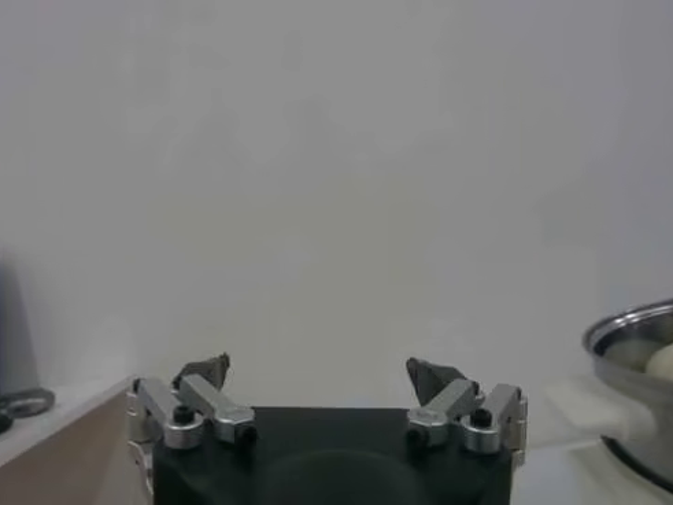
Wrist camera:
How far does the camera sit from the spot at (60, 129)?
28.9 inches from the camera.

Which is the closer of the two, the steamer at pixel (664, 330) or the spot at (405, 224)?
Going with the steamer at pixel (664, 330).

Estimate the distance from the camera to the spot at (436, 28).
Roughly 27.3 inches from the viewpoint.

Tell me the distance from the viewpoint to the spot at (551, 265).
The spot at (551, 265) sits about 26.9 inches away.

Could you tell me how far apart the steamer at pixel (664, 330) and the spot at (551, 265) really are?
9.7 inches

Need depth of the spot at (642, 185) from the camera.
Depth: 26.5 inches.

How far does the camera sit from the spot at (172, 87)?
That's 28.3 inches.

